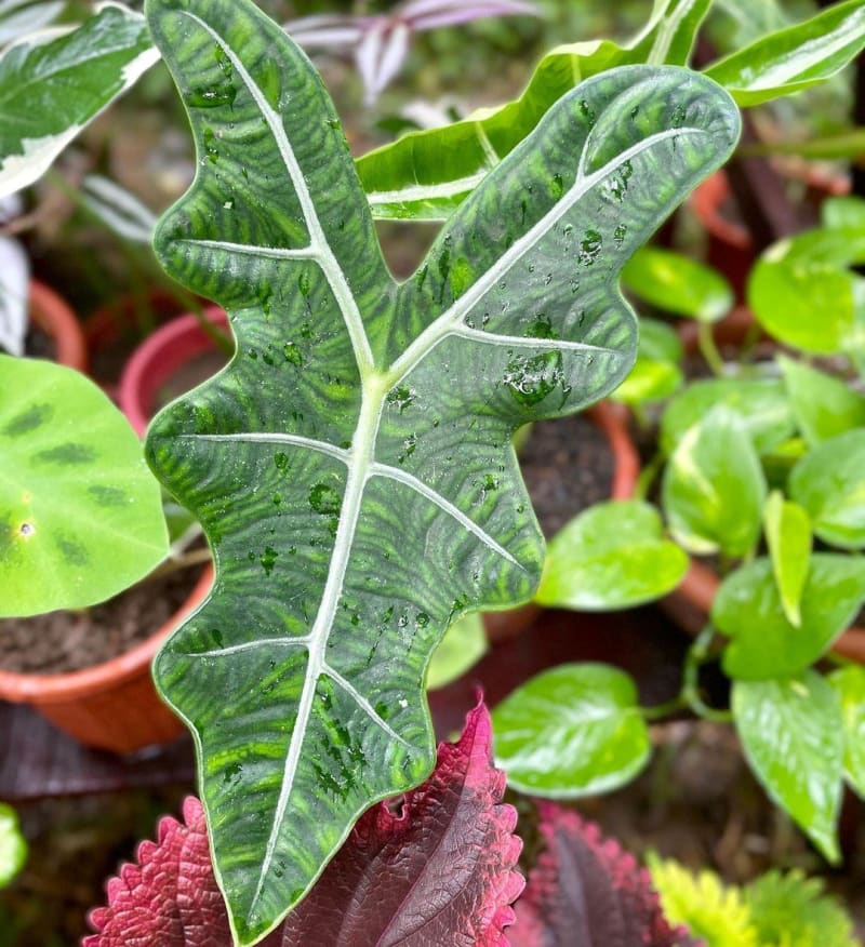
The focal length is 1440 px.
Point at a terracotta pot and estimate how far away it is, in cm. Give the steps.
Position in the image: (617, 490)
Edges: (498, 641), (626, 410)
Apparent size = sqrt((626 - 498)**2 + (641 - 410)**2) = 264 px
True size ~ 15.3 cm
Depth = focal length * true size / apparent size = 1440 * 15.3 / 264 = 83.5 cm
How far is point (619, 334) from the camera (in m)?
0.51
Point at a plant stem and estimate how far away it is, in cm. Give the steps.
Position in the image: (693, 678)
Edges: (700, 632), (705, 719)
Apparent size = sqrt((705 - 700)**2 + (719 - 632)**2) = 87 px
True size ~ 4.6 cm
Depth = focal length * true size / apparent size = 1440 * 4.6 / 87 = 76.1 cm
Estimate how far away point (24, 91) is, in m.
0.64
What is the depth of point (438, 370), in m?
0.54
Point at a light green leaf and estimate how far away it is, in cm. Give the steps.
Position in the image: (795, 749)
Edges: (773, 680), (836, 862)
Apparent size = sqrt((836 - 773)**2 + (862 - 680)**2) = 193 px
True size ~ 9.1 cm
Depth = focal length * true size / apparent size = 1440 * 9.1 / 193 = 67.9 cm
